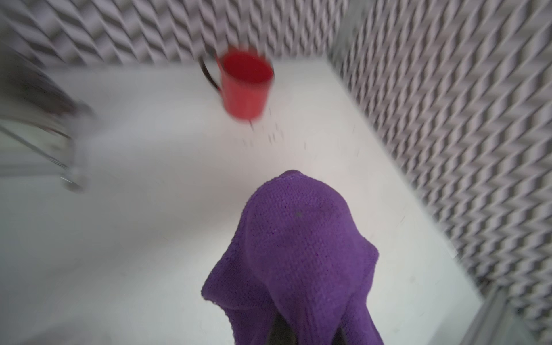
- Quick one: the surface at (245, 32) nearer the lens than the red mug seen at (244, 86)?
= Nope.
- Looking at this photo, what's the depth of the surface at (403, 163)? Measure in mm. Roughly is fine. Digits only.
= 521
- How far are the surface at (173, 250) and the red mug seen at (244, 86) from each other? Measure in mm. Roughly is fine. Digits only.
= 261
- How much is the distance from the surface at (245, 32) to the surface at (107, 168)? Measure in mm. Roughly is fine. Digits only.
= 369
